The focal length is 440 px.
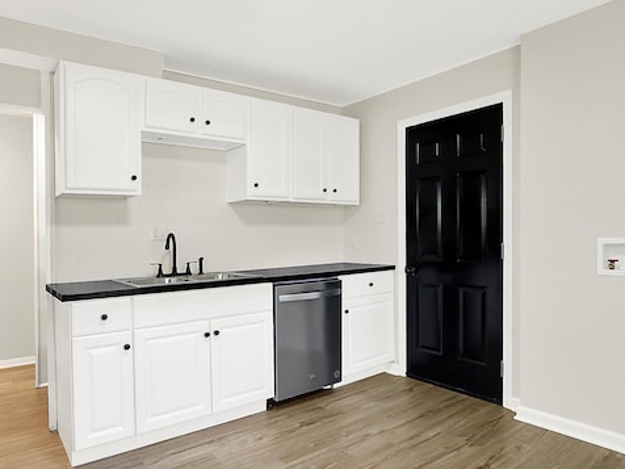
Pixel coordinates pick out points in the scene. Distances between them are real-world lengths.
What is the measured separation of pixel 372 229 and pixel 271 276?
1.42m

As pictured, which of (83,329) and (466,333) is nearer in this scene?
(83,329)

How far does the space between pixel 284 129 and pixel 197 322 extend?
1751 mm

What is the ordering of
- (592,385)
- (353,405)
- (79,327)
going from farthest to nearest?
(353,405) → (592,385) → (79,327)

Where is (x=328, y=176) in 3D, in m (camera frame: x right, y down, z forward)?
(0.14, -0.52, 4.01)

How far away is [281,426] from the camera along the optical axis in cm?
289

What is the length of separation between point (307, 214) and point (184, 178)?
1.30 m

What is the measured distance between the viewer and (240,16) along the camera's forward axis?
265 cm

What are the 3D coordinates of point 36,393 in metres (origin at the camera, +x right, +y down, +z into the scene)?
(-2.23, 1.28, 3.47)

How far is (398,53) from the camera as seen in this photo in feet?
10.8

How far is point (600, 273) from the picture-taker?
8.88 feet

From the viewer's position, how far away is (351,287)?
3.67 meters

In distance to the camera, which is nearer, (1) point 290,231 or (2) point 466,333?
(2) point 466,333

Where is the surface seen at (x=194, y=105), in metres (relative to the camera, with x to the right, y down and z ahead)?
(-0.84, -0.91, 3.11)

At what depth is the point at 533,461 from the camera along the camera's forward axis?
97.8 inches

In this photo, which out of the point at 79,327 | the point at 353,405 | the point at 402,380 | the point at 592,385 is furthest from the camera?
the point at 402,380

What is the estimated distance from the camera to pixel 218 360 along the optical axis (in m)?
2.84

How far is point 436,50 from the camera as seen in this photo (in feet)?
10.7

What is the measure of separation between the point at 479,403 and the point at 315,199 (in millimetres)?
2043

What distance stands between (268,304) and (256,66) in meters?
1.83

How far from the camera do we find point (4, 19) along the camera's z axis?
2545 mm

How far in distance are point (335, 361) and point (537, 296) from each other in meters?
1.51

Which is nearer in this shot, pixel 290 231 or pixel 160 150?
pixel 160 150
